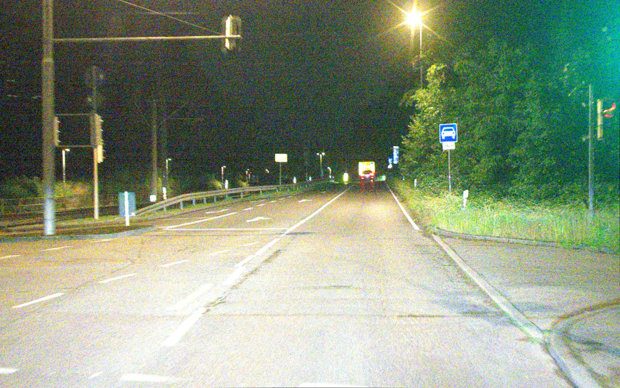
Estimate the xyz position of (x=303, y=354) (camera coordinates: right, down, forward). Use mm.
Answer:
(-43, 1445, 9802)

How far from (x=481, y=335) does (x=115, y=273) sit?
27.9 ft

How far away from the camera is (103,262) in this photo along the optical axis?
20.0 m

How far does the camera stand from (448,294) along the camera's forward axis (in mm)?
15008

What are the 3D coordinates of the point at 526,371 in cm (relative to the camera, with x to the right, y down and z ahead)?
(180, 148, 913)

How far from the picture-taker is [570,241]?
24417 millimetres

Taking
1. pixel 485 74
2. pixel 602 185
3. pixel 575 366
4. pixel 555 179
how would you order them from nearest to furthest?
pixel 575 366
pixel 602 185
pixel 555 179
pixel 485 74

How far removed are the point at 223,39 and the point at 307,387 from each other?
73.1 feet

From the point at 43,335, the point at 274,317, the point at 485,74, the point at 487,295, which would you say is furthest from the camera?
the point at 485,74

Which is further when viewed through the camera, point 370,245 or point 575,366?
point 370,245

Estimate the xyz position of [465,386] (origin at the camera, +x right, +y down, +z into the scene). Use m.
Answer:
(1.19, 1.48, 8.38)

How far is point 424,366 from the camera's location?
30.4 feet

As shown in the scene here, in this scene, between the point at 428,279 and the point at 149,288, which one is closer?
the point at 149,288

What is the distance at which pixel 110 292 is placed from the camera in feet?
49.1

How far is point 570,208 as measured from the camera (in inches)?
1034

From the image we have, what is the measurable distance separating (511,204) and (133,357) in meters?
22.4

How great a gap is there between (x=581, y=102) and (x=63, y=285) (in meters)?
19.1

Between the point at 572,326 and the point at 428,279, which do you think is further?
the point at 428,279

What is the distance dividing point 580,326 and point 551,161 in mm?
22453

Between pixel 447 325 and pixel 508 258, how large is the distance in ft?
31.8

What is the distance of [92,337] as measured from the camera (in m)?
10.8

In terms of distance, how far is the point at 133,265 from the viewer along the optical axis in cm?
1935

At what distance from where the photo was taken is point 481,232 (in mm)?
26781
